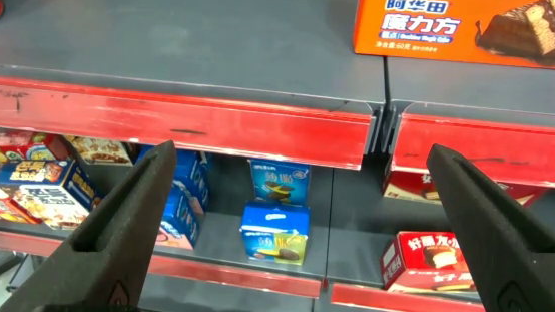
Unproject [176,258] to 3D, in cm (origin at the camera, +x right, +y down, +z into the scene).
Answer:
(-17.1, 17.4, 55.7)

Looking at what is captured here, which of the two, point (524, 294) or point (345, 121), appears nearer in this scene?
point (524, 294)

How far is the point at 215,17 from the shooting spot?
0.910ft

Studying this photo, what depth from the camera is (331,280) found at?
0.538m

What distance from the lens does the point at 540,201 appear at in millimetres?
584

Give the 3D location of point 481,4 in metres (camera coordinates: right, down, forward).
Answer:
(0.125, -0.093, 0.204)

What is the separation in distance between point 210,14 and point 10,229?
0.582m

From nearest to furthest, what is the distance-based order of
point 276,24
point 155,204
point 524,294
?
point 524,294 < point 155,204 < point 276,24

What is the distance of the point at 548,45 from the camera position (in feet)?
0.712

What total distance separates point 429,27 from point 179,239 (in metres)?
0.459

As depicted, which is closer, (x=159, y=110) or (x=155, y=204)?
(x=155, y=204)

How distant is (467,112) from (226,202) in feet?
1.526

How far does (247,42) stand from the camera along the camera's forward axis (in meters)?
0.258

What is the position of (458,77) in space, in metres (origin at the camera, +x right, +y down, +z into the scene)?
(0.124, -0.054, 0.227)

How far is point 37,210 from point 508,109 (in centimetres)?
63.7

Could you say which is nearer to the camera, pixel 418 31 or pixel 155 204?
pixel 155 204

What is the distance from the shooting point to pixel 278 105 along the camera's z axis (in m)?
0.221

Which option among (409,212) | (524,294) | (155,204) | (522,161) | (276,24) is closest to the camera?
(524,294)

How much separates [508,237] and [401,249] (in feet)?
1.338

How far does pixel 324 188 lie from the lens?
626 millimetres

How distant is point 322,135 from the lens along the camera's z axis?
0.737 ft

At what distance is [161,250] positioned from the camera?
1.847 ft

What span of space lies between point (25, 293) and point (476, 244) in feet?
0.361
